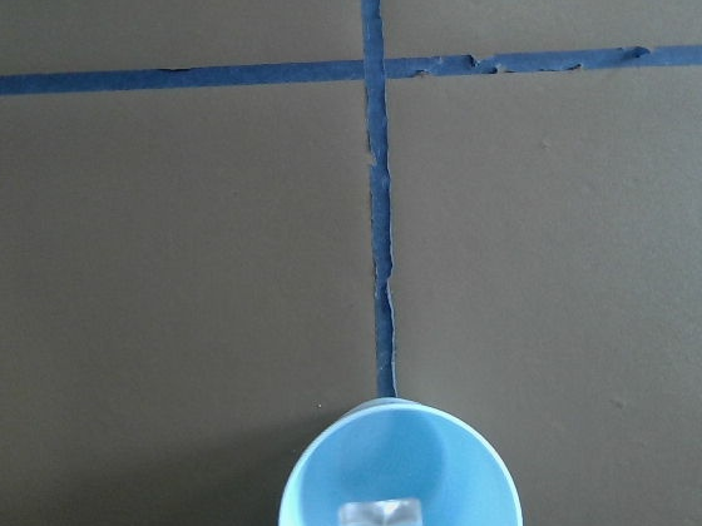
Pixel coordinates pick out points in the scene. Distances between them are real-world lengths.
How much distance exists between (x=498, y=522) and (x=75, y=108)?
260mm

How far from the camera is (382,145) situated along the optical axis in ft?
0.909

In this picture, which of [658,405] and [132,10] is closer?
[658,405]

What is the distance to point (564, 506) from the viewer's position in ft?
0.859

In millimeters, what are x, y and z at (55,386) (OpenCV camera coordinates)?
(-138, 58, 272)

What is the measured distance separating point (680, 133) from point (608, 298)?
8.7 cm

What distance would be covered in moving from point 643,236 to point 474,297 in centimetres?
8.5

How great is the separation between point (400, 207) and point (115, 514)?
193 millimetres

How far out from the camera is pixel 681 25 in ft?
0.913

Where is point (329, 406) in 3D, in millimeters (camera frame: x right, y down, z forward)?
(-10, 67, 268)

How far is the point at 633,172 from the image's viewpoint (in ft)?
0.897

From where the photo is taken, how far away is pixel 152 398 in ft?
0.888

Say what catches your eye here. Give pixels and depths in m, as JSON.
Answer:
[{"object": "cup", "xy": [435, 470], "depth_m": 0.251}]

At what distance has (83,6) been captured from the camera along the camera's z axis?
0.939 ft

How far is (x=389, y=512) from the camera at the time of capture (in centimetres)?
17.4

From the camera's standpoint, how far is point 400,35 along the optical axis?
281mm
